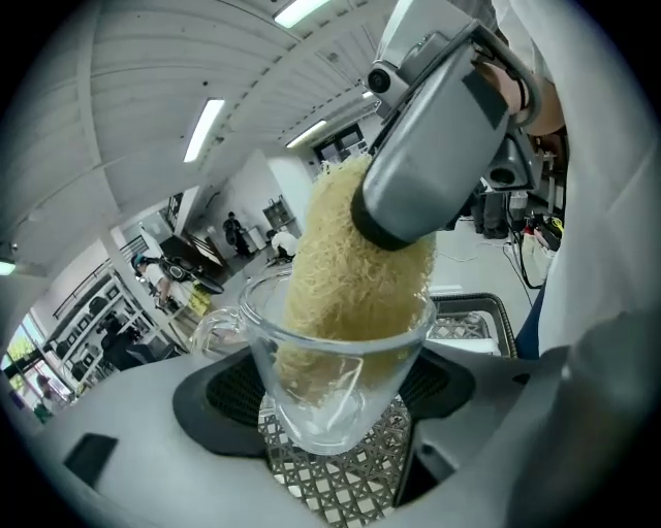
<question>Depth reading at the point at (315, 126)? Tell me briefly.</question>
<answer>Looks like 276 centimetres.</answer>
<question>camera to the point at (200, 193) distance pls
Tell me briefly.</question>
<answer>Somewhere near 326 centimetres.</answer>
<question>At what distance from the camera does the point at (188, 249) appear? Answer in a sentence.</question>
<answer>I'd estimate 494 centimetres.</answer>
